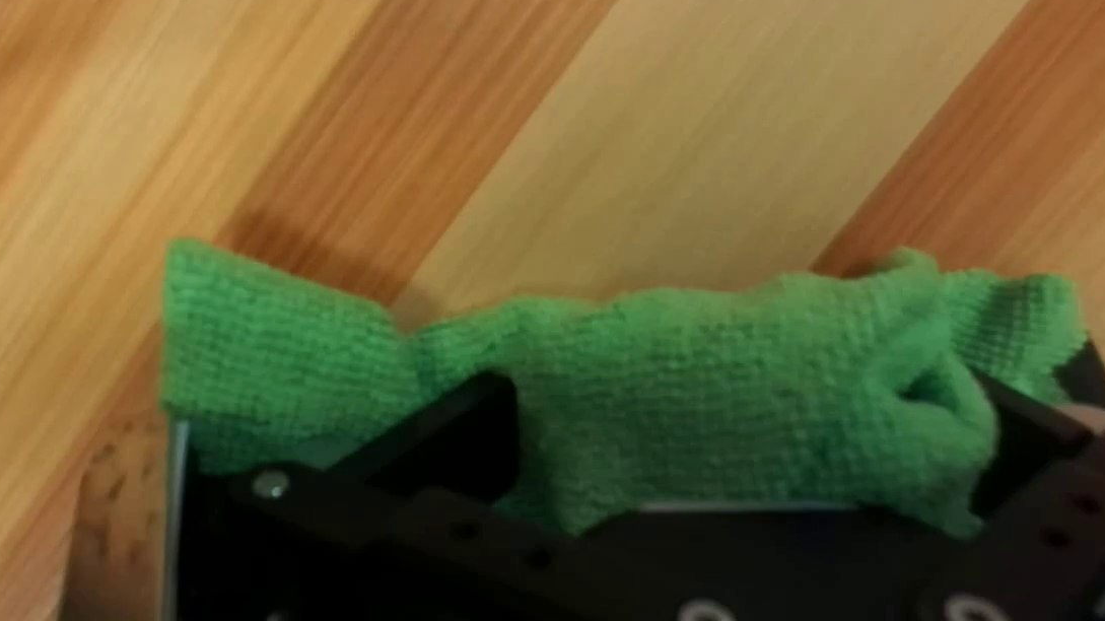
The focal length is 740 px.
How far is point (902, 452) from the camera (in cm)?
10.4
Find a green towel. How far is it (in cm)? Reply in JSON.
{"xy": [674, 388], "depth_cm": 11.6}
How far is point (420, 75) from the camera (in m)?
0.124
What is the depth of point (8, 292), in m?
0.124
